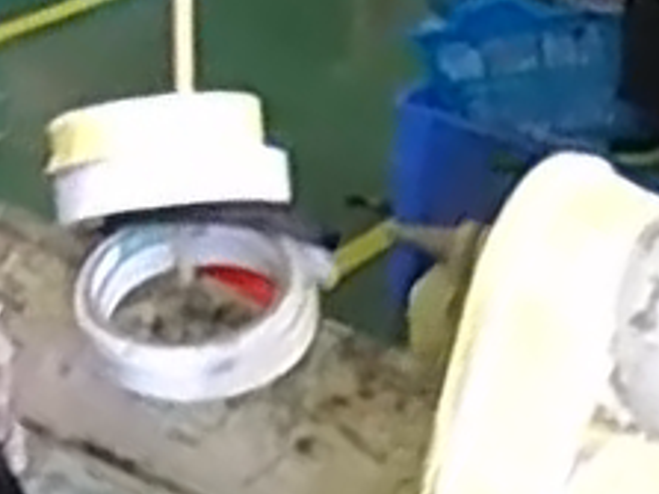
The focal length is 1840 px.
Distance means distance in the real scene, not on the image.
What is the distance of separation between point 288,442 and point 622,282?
0.773 ft

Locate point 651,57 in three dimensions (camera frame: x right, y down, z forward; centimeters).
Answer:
(39.2, -23.0, 228.0)

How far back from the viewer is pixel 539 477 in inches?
21.49

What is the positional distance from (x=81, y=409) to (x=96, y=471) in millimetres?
36

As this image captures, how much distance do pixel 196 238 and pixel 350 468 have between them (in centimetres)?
11.3

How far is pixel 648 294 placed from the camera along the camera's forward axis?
1.719ft

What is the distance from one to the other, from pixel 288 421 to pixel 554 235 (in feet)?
0.714

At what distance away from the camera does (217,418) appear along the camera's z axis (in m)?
0.769

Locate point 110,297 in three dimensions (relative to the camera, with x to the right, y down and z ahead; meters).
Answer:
(-0.089, 0.020, 0.745)

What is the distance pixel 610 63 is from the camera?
234.4 centimetres

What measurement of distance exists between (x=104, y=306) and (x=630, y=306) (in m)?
0.276

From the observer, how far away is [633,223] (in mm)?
538

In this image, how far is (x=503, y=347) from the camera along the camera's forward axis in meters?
0.544

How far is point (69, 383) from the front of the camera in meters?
0.802

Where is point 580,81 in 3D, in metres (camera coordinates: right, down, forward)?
(0.323, -0.213, 2.399)

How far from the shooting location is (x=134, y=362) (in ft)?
2.269

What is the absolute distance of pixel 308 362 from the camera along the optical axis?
0.715 meters

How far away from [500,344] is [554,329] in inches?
0.64
